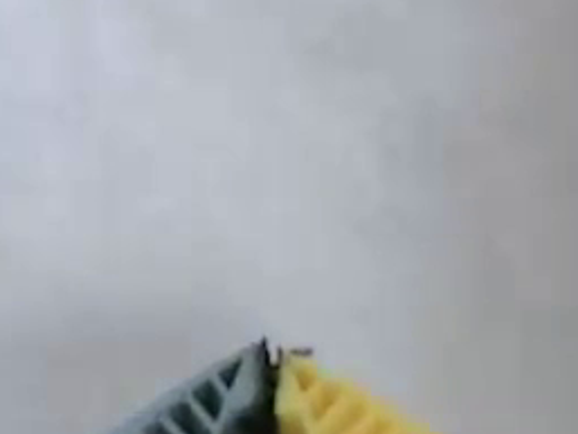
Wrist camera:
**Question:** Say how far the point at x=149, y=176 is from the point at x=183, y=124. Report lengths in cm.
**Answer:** 0.9cm.

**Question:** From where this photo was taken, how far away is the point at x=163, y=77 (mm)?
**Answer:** 149mm.

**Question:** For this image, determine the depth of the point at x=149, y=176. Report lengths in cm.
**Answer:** 14.8cm.

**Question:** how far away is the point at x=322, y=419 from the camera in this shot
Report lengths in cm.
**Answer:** 12.1cm.

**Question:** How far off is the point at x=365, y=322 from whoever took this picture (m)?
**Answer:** 0.148m.

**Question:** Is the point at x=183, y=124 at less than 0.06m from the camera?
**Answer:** No.

